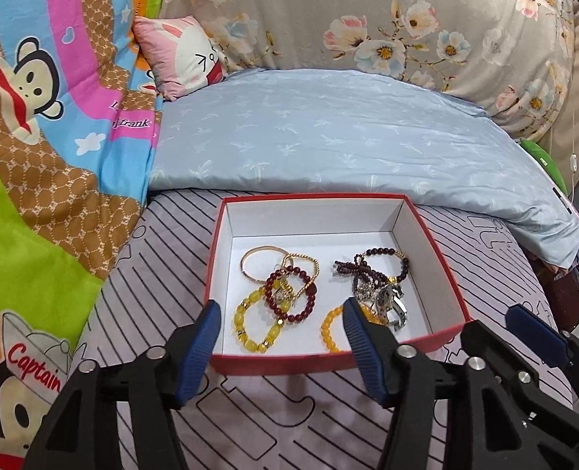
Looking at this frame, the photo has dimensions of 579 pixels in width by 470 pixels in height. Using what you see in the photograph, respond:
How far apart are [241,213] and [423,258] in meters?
0.221

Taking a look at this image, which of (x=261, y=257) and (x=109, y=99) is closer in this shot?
(x=261, y=257)

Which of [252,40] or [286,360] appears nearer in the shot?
[286,360]

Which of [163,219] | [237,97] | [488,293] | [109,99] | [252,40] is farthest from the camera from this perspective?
[252,40]

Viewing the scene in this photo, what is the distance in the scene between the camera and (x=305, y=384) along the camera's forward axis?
199mm

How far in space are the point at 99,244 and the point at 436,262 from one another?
0.466 m

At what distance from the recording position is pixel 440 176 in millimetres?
394

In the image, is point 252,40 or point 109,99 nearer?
point 109,99

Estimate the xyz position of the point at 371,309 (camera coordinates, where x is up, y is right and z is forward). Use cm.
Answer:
(-7.8, 8.7, 24.9)

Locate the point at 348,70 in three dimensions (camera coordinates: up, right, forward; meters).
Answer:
(0.699, 0.258, 0.890)

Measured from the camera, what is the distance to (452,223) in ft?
1.160

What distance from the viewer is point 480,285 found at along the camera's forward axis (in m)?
0.269

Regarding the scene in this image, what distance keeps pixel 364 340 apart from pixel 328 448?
15.9cm

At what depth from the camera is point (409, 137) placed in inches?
19.94

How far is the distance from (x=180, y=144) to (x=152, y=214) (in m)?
0.166

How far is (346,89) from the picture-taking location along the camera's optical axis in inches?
30.25

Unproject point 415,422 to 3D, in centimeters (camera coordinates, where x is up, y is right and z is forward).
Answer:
(-4.6, 3.2, 4.4)

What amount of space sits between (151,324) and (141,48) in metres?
0.850

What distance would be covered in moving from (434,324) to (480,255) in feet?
0.565

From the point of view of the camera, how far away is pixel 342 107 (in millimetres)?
615

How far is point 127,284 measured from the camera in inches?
10.20

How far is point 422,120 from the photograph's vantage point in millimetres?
623

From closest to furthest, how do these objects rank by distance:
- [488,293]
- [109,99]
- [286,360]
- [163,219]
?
[286,360] → [488,293] → [163,219] → [109,99]
